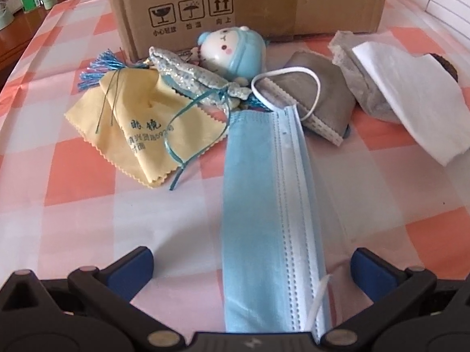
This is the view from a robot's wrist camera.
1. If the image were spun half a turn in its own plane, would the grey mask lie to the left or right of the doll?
left
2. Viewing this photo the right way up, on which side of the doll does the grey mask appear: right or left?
right
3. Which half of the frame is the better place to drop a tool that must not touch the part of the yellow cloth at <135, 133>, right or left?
right
